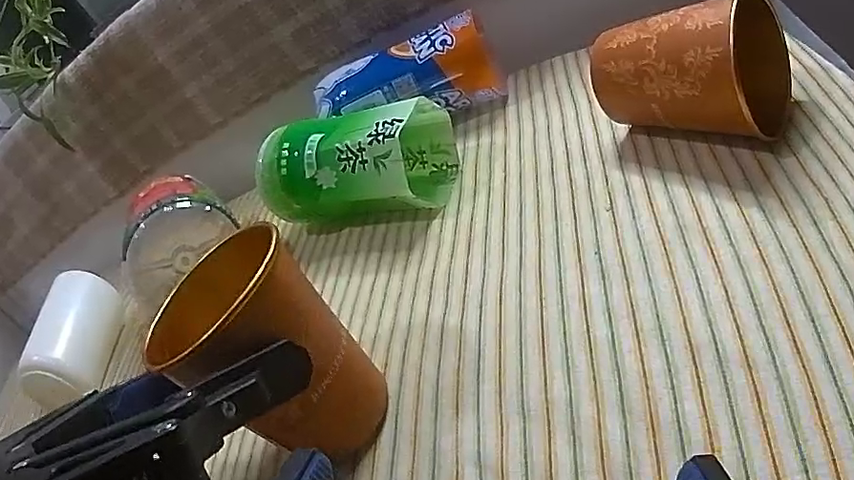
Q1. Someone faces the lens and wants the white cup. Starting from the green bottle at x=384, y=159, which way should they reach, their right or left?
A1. Right

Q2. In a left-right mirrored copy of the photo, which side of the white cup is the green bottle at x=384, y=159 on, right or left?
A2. Left

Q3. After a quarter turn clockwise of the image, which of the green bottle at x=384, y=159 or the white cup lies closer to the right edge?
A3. The green bottle

